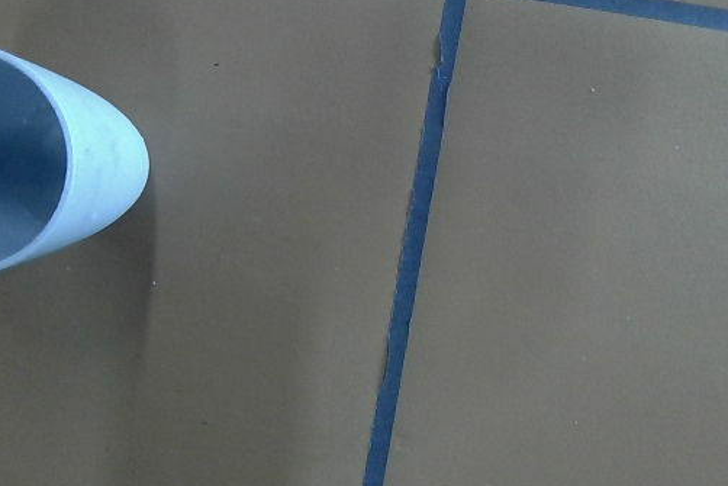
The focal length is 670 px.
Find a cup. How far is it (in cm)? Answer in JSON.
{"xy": [31, 163], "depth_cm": 32.0}
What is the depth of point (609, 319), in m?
0.328
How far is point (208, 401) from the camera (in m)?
0.332
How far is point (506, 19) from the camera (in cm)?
32.5
